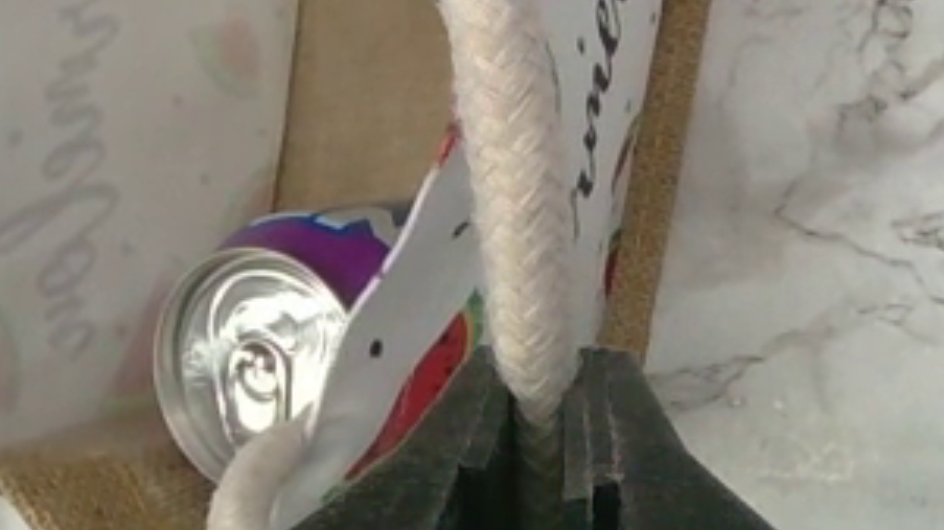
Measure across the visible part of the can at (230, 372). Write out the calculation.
Real size ≈ 5.8 cm
Endpoints: (188, 460), (308, 215)
Size in pixels = sqrt((308 - 188)^2 + (460 - 215)^2) = 273 px
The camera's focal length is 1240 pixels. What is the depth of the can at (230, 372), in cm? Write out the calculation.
Distance from the camera = focal length * real size / size in pixels = 1240 * 5.8 / 273 = 26.3 cm
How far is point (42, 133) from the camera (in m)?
0.304
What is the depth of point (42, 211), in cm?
30.6
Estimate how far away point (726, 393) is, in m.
0.342
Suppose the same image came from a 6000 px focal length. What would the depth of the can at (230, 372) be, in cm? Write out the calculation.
Distance from the camera = focal length * real size / size in pixels = 6000 * 5.8 / 273 = 127.5 cm
